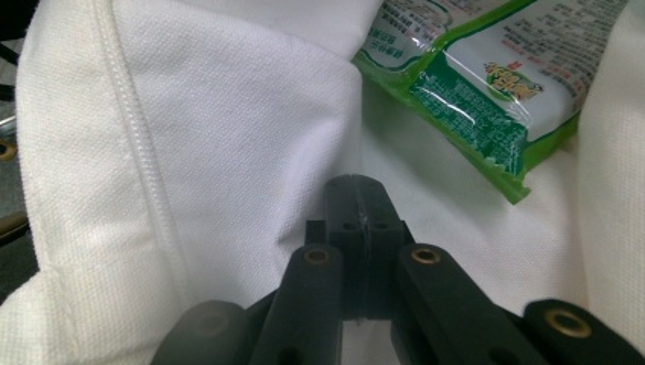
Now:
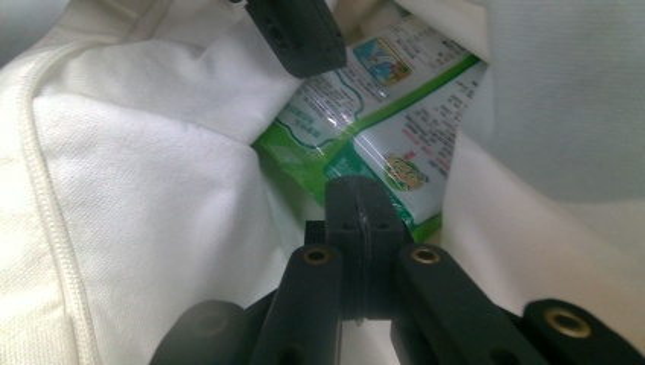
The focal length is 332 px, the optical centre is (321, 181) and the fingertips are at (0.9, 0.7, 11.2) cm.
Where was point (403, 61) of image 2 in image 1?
out of view
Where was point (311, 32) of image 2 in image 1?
out of view
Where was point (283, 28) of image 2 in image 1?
out of view
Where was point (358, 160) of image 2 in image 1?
[452, 74]
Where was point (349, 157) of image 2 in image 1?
[440, 73]
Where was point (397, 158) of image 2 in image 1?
[501, 68]
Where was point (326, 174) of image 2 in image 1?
[413, 94]
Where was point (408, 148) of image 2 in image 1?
[512, 58]
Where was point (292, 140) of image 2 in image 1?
[372, 64]
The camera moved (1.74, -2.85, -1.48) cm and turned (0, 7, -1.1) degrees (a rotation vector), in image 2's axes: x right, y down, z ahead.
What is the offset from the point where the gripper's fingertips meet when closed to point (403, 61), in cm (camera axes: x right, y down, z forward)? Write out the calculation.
In image 1: out of view, so can't triangulate
Depth by eye ~ 16.5 cm
Right of the camera = (x - centre x) * depth / focal length = (403 - 321) * 16.5 / 332 = 4.1 cm
Down from the camera = (y - centre y) * depth / focal length = (61 - 181) * 16.5 / 332 = -6.0 cm
From the fingertips = (right, down, depth) - fingertips = (4.1, -6.0, 16.5) - (0.9, 0.7, 11.2) = (3.2, -6.7, 5.3) cm
Would closing now pinch that exact spot? no
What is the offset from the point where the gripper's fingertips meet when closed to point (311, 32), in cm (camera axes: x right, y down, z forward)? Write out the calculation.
In image 1: out of view, so can't triangulate
Depth by eye ~ 12.3 cm
Right of the camera = (x - centre x) * depth / focal length = (311 - 321) * 12.3 / 332 = -0.4 cm
Down from the camera = (y - centre y) * depth / focal length = (32 - 181) * 12.3 / 332 = -5.5 cm
From the fingertips = (right, down, depth) - fingertips = (-0.4, -5.5, 12.3) - (0.9, 0.7, 11.2) = (-1.3, -6.2, 1.1) cm
Would closing now pinch that exact spot? no
